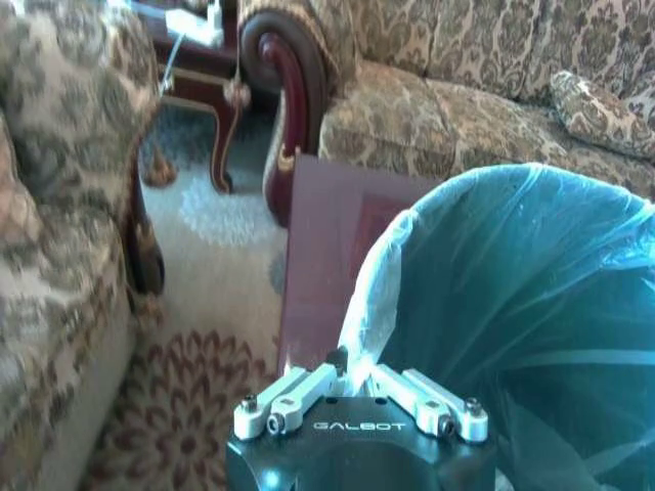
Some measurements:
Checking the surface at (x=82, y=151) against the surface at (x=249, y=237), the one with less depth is the surface at (x=82, y=151).
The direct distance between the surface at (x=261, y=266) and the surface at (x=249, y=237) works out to 13 cm.
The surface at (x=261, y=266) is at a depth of 133 cm.
